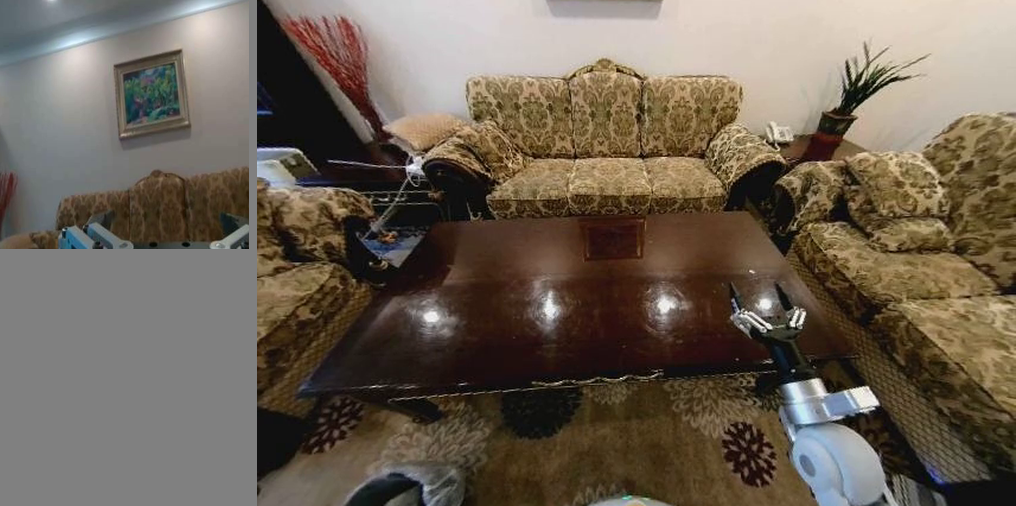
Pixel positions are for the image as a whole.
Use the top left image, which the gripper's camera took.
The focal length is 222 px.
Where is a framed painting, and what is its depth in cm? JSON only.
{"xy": [152, 94], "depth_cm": 247.3}
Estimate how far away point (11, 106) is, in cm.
278.7
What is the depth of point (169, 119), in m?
2.43
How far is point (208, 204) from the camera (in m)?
1.94
